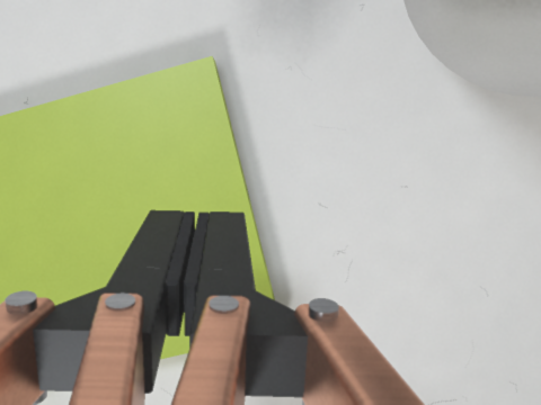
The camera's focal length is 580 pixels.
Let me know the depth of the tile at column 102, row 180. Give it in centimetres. Around 17.0 cm.
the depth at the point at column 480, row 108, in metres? About 0.171 m from the camera.
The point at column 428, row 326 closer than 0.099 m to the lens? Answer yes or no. no
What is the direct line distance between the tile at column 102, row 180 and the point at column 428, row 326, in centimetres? About 10.5 cm, straight-line.
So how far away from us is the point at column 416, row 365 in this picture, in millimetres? That's 170 mm.
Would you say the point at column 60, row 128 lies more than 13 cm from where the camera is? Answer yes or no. yes
